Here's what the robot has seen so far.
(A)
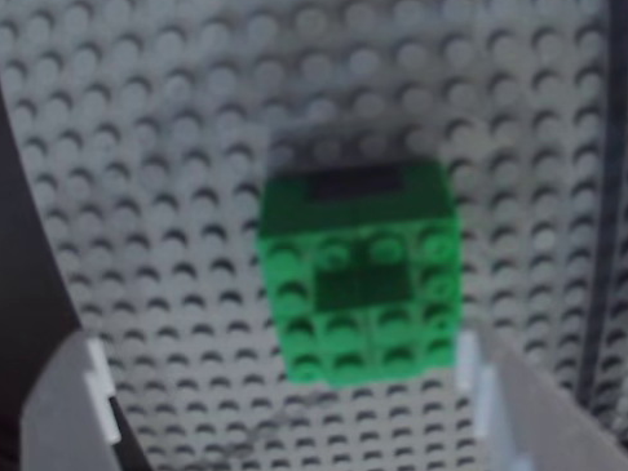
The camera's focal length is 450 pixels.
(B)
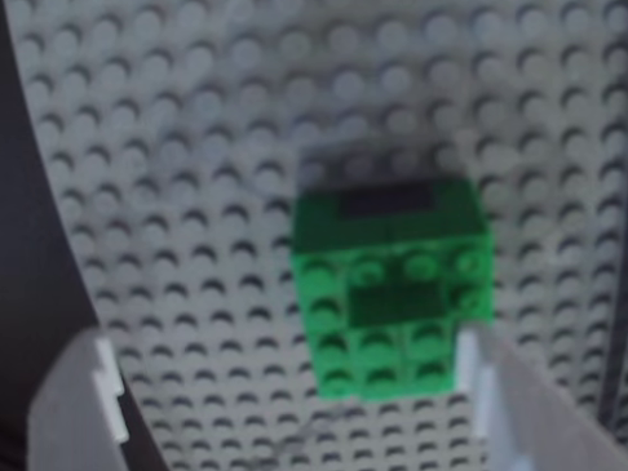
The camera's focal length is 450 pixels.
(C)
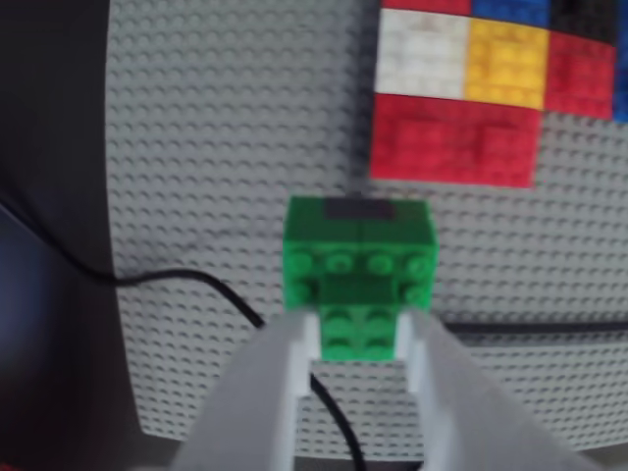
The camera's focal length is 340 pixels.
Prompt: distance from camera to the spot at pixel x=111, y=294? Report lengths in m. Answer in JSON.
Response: {"estimate_m": 0.205}

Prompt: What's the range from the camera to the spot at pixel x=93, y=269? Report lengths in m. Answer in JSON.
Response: {"estimate_m": 0.202}

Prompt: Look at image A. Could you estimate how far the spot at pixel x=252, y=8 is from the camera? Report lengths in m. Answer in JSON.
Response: {"estimate_m": 0.116}

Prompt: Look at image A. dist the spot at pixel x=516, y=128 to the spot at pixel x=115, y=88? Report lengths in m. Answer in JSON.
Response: {"estimate_m": 0.112}

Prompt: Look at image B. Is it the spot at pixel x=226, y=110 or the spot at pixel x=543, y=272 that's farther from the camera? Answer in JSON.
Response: {"estimate": "spot at pixel x=543, y=272"}

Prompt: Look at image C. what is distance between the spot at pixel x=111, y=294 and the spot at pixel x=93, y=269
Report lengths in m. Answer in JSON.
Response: {"estimate_m": 0.018}

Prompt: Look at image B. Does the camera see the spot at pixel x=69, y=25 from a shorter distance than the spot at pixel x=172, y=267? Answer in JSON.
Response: {"estimate": true}

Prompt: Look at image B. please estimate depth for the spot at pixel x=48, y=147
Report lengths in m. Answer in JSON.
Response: {"estimate_m": 0.127}

